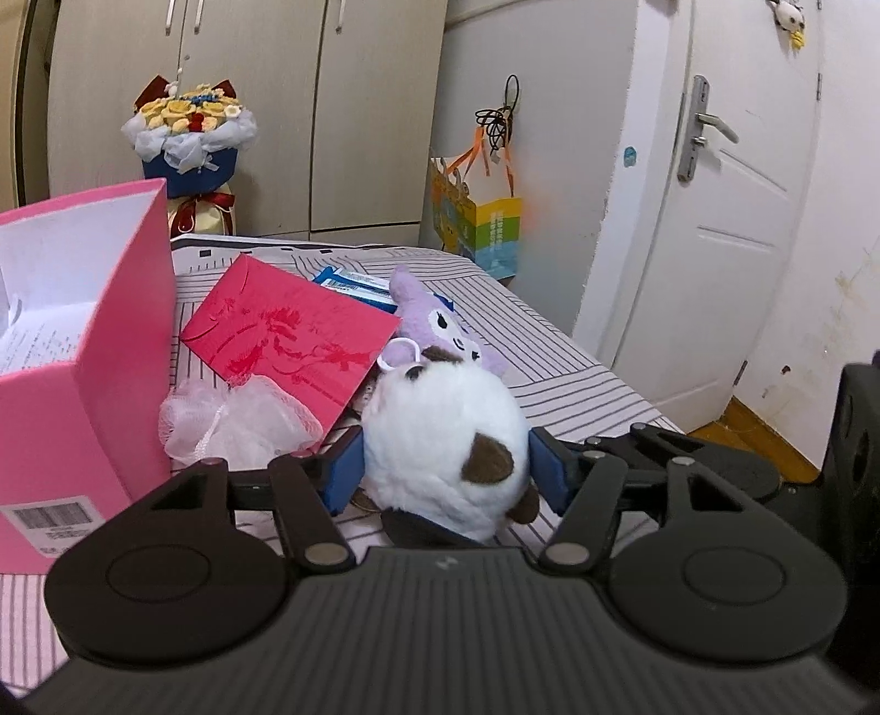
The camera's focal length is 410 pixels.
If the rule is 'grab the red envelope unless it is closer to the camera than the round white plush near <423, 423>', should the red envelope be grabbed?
yes

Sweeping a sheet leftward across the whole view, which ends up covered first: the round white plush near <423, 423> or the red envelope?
the round white plush

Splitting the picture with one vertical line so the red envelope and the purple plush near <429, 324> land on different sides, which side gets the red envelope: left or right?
left

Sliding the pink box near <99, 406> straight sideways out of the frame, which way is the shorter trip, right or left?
left

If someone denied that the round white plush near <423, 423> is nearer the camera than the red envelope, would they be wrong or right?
wrong

